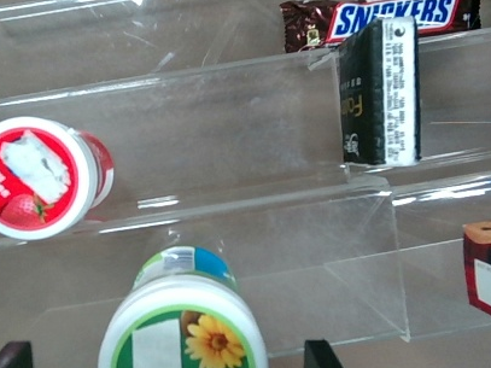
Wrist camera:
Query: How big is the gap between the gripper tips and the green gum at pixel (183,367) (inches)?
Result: 0.5 inches
